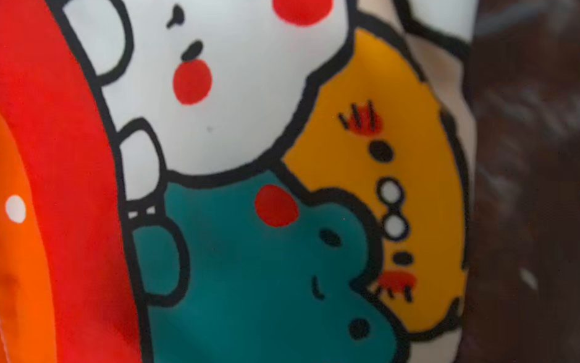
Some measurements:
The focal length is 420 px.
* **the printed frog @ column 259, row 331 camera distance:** 0.104 metres
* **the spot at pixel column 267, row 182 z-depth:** 0.098 metres
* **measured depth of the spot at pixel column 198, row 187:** 0.103 metres
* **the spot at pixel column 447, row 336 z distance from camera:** 0.099 metres
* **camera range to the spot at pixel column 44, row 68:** 0.113 metres
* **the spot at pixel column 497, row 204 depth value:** 0.099 metres
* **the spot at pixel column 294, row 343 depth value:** 0.103 metres
